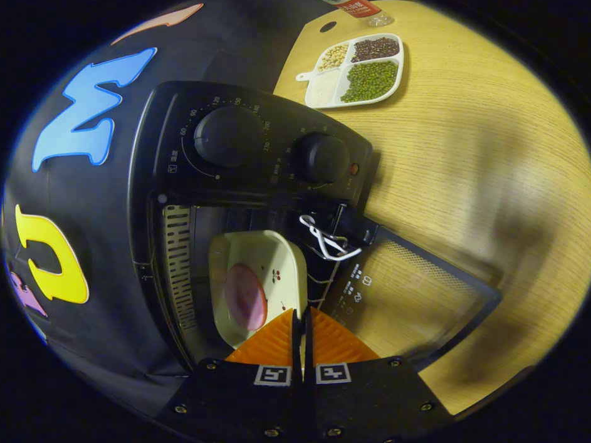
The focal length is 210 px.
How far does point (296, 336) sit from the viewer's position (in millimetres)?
99

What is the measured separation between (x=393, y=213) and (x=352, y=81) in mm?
171

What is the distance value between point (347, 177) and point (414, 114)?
0.10 meters

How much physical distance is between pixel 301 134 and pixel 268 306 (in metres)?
0.15

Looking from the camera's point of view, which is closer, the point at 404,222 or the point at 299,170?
the point at 299,170

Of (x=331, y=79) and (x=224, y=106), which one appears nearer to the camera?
(x=224, y=106)

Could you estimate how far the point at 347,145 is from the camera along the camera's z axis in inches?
5.31

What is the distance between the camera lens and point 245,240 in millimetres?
171

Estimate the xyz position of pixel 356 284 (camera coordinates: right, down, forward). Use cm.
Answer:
(6.1, 7.2, 18.5)

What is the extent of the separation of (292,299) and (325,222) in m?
0.07

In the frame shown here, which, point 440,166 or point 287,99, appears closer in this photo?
point 287,99

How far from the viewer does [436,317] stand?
4.54 inches

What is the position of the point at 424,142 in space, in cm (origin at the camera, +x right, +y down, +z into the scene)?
(10.7, -7.6, 13.0)

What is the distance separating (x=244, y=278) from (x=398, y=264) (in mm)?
139

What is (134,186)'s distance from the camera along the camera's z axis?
0.07m

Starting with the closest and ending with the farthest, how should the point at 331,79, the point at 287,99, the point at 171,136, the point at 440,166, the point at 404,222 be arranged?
the point at 171,136 → the point at 287,99 → the point at 440,166 → the point at 404,222 → the point at 331,79

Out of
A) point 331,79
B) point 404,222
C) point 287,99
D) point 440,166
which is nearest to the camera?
point 287,99

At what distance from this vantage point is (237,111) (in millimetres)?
77

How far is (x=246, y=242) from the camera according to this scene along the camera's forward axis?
171 mm

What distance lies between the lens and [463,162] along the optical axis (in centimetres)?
10.5

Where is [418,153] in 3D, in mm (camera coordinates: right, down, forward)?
(102, -65, 136)

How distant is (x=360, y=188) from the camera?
164mm

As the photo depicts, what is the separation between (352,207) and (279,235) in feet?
0.24
